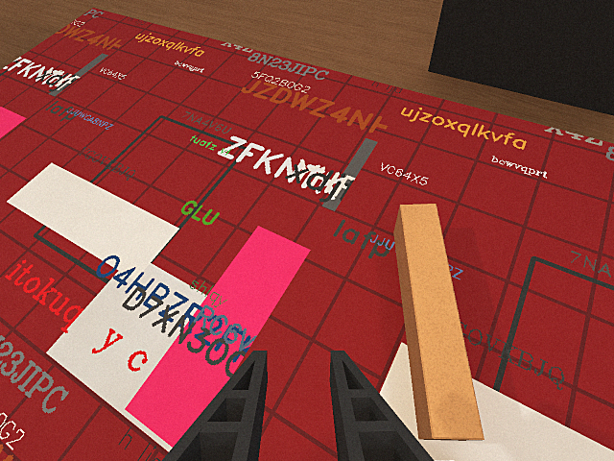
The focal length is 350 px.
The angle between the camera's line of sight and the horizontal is 58°.
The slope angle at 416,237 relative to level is 0°.
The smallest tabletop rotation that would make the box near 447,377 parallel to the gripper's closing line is 88°.
